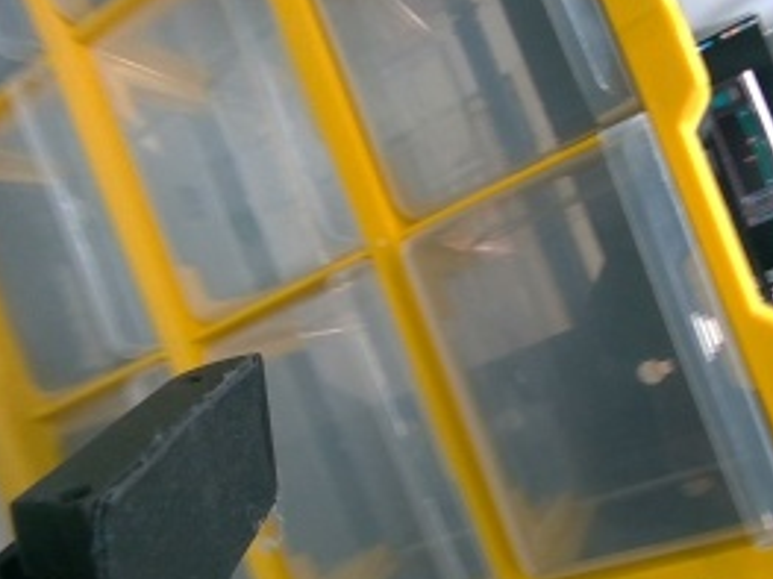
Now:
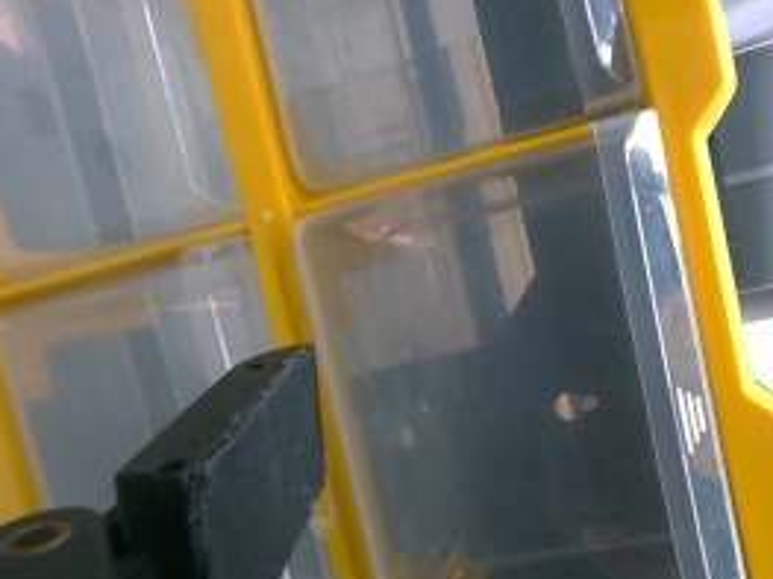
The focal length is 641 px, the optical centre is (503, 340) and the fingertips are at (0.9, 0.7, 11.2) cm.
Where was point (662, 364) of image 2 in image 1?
[678, 299]
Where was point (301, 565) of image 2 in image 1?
[448, 526]
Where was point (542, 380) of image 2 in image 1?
[622, 348]
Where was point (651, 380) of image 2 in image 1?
[670, 315]
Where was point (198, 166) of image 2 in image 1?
[325, 213]
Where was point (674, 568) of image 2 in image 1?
[716, 461]
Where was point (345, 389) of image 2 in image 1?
[464, 380]
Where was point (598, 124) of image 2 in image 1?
[608, 131]
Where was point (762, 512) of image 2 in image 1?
out of view
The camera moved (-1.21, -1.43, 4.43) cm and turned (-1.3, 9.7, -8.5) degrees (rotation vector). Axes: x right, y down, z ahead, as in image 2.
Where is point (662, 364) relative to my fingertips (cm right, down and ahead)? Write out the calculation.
Same point in image 1: (678, 299)
Lens distortion: small
Without the rotation = (678, 299) rotated by (1.3, -9.7, 8.5) degrees = (571, 304)
Shift in x = 571 - 662 = -91 px
Pixels from centre = 571 - 503 = 68 px
Depth = (focal length * move right - pixels from centre * move ahead) / shift = (641 * (-1.21) - 68 * 4.43) / (-91) = (-775.61 - 301.24) / (-91) = -1076.85 / (-91) = 11.8 cm
Right of the camera = (x - centre x) * depth / focal length = (662 - 503) * 11.8 / 641 = 2.9 cm
Down from the camera = (y - centre y) * depth / focal length = (364 - 340) * 11.8 / 641 = 0.4 cm
Offset = (right, down, depth) - fingertips = (2.9, 0.4, 11.8) - (0.9, 0.7, 11.2) = (2.0, -0.3, 0.6) cm
Between the fingers? maybe
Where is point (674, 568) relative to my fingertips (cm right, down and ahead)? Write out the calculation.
Same point in image 1: (716, 461)
Lens distortion: small
Without the rotation = (716, 461) rotated by (1.3, -9.7, 8.5) degrees = (583, 463)
Shift in y = 463 - 568 = -105 px
Pixels from centre = 463 - 340 = 123 px
Depth = (focal length * move down - pixels from centre * move ahead) / shift = (641 * (-1.43) - 123 * 4.43) / (-105) = (-916.63 - 544.89) / (-105) = -1461.52 / (-105) = 13.9 cm
Right of the camera = (x - centre x) * depth / focal length = (674 - 503) * 13.9 / 641 = 3.7 cm
Down from the camera = (y - centre y) * depth / focal length = (568 - 340) * 13.9 / 641 = 4.9 cm
Offset = (right, down, depth) - fingertips = (3.7, 4.9, 13.9) - (0.9, 0.7, 11.2) = (2.8, 4.2, 2.7) cm
Between the fingers? no
